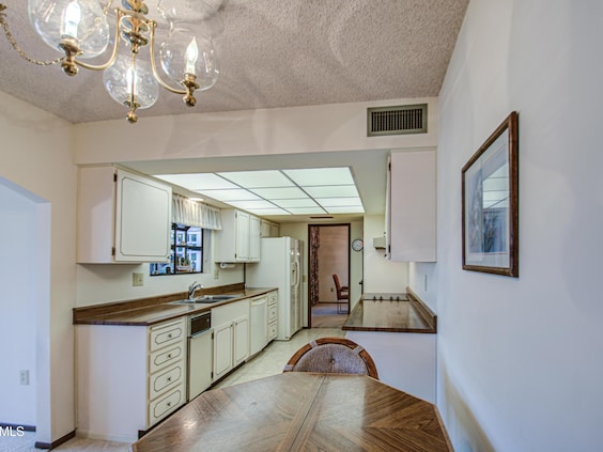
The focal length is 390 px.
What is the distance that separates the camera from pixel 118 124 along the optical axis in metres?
2.91

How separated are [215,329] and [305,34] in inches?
121

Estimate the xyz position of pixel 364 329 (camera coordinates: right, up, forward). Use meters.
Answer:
(0.40, -0.67, 2.51)

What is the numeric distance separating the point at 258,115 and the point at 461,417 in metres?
2.14

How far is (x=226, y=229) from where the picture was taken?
5386 millimetres

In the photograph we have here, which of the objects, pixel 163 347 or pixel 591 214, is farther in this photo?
pixel 163 347

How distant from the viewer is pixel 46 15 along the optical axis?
112 cm

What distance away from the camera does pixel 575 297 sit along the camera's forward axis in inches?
28.0

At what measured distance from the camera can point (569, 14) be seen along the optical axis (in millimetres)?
736

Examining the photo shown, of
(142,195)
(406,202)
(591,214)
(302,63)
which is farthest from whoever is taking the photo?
(142,195)

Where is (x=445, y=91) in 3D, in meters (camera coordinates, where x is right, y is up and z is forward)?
(0.80, 0.76, 2.19)

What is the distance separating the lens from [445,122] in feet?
7.24

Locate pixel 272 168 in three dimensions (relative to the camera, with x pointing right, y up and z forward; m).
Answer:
(-0.23, 0.45, 2.99)

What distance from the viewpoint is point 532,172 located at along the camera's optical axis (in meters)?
0.91

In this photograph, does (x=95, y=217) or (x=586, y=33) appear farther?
(x=95, y=217)

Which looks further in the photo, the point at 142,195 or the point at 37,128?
the point at 142,195

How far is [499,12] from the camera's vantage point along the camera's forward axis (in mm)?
1157

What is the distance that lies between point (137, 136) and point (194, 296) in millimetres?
2225

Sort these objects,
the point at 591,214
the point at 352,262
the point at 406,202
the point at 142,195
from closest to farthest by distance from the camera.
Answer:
the point at 591,214, the point at 406,202, the point at 142,195, the point at 352,262

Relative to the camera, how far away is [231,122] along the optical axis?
8.97 ft

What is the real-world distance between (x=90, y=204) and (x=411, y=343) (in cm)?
259

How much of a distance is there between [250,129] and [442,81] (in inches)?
49.7

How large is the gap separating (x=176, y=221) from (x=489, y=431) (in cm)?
371
